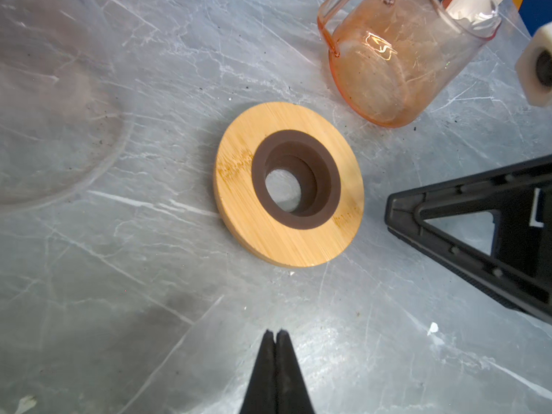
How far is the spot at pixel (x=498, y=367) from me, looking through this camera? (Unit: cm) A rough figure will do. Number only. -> 21
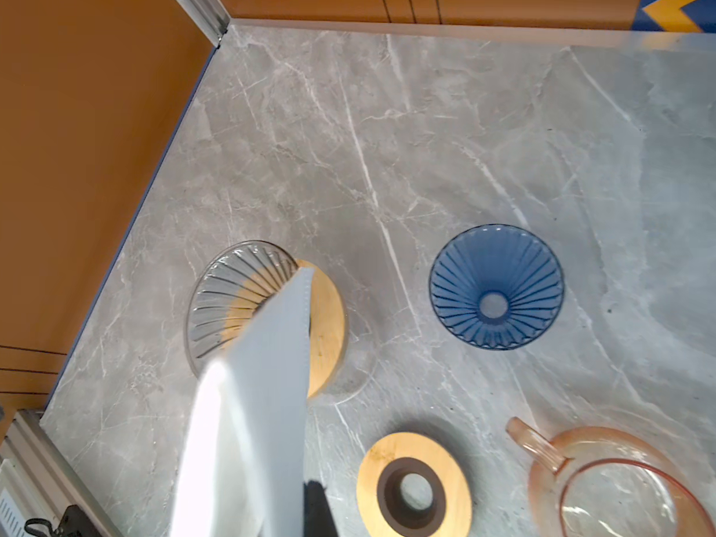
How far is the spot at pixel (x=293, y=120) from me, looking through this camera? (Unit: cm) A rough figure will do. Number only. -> 55
